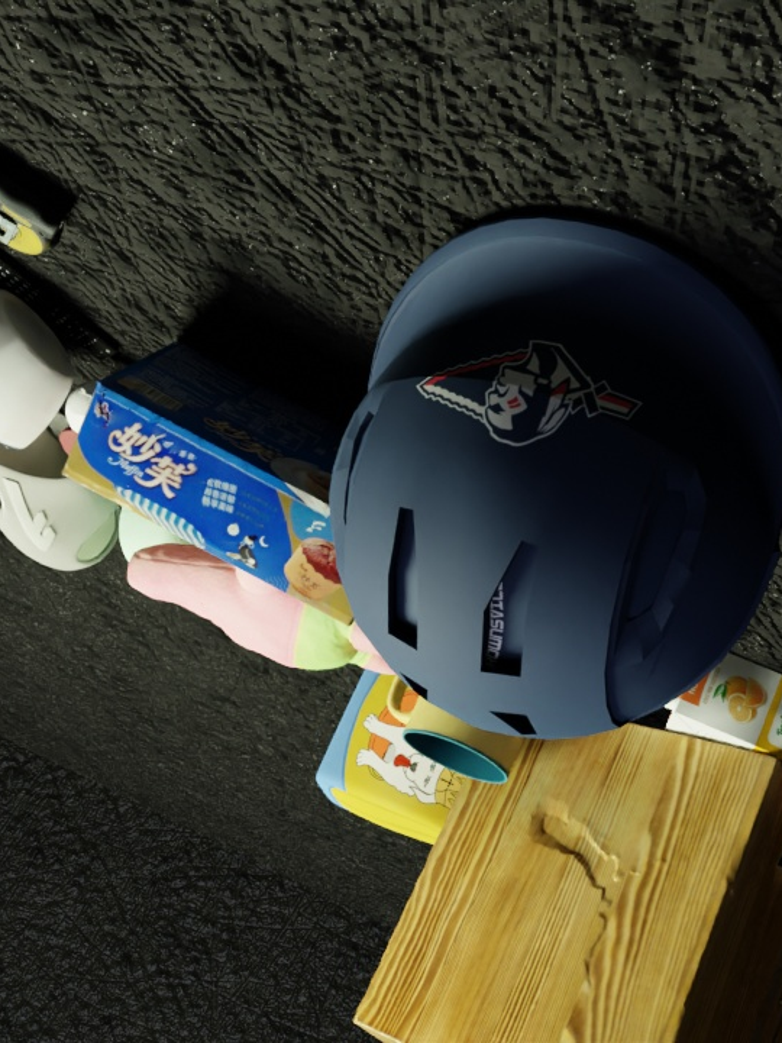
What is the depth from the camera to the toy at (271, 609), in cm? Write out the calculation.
Edges: (137, 553), (386, 674)
Actual size across the view ≈ 22.1 cm
Size in the image = √((386 − 137)² + (674 − 553)²) = 277 px
Focal length ≈ 1330 px
Distance = focal length × actual size / size in the image = 1330 × 22.1 / 277 = 106.1 cm
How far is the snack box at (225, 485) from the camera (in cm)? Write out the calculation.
Edges: (67, 461), (352, 615)
Actual size across the view ≈ 21.1 cm
Size in the image = √((352 − 67)² + (615 − 461)²) = 324 px
Distance = focal length × actual size / size in the image = 1330 × 21.1 / 324 = 86.6 cm
